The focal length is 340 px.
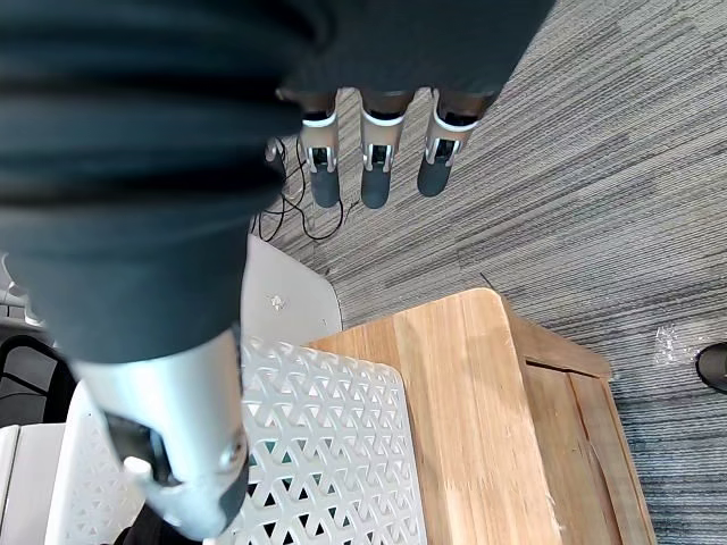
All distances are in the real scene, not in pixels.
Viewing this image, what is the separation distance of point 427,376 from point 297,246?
1076 millimetres

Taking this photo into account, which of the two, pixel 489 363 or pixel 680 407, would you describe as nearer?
pixel 489 363

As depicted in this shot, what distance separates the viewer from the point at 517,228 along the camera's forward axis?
2.568 feet

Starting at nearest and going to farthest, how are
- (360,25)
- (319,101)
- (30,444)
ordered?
(360,25) < (319,101) < (30,444)

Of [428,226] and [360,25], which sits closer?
[360,25]

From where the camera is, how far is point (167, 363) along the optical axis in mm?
59

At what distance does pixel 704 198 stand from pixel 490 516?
70.0 centimetres

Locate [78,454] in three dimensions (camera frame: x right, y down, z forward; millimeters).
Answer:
(-214, 131, 264)

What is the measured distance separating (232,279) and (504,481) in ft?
0.753

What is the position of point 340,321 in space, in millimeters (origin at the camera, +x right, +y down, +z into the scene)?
(-44, 112, 1069)

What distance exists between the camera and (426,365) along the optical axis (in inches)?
10.39

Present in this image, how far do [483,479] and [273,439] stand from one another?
148 mm

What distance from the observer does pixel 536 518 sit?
201 millimetres

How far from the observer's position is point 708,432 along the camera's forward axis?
1.730 ft

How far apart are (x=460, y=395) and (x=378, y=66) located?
8.93 inches

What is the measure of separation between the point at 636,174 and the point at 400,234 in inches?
20.98

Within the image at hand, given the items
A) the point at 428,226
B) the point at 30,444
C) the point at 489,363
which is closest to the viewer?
the point at 489,363

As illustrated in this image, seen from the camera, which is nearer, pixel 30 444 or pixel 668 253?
pixel 30 444

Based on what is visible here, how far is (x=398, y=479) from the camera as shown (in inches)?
8.92

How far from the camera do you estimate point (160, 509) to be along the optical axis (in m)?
0.082

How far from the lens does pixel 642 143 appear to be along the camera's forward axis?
2.162ft

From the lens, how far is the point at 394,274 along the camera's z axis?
0.975m

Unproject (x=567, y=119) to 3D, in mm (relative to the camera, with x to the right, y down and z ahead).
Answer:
(473, -370, 761)
